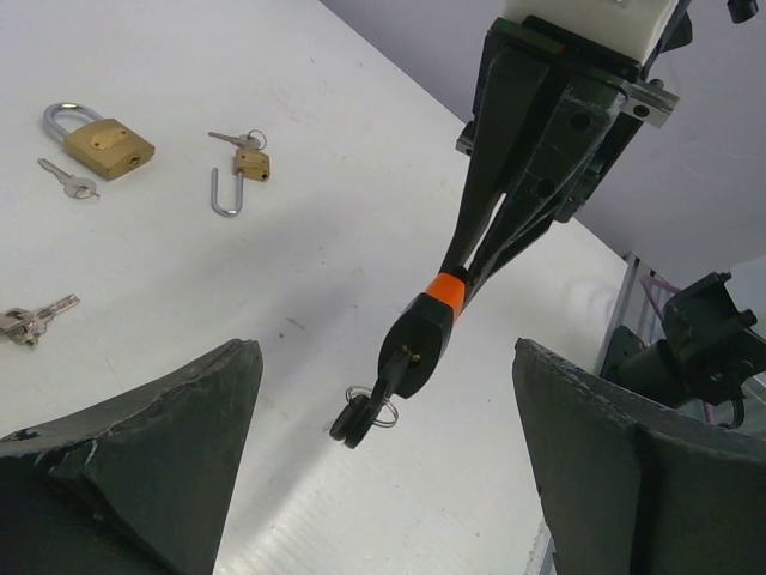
<question>how far is the small key at pixel (78, 188) away from the gripper tips
Report lengths in millimetres. Roughly is fine. Spell it out.</question>
<answer>two hundred ninety-six millimetres</answer>
<question>the brass padlock at pixel (108, 146) less than 200 millimetres from the end effector fingertips</question>
<answer>nope</answer>
